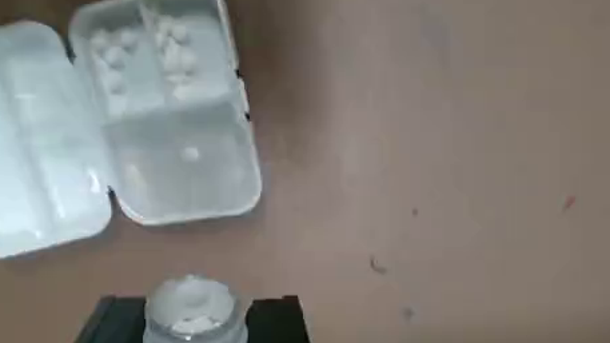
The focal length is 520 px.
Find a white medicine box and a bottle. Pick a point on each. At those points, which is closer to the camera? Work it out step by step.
White medicine box: at (34, 132), depth: about 25.5 cm
Bottle: at (194, 340), depth: about 12.0 cm
Comparison: 12.0 < 25.5
Closer to the camera: bottle
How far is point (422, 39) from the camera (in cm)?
24.6
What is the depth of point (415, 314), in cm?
28.9
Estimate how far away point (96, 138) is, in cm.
25.4
